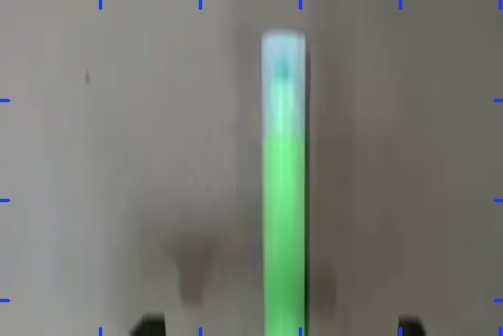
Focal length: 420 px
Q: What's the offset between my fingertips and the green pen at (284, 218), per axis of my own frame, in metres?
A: Relative to the jaws and in their own frame, the green pen at (284, 218) is 0.000m right, 0.040m up and 0.004m forward.
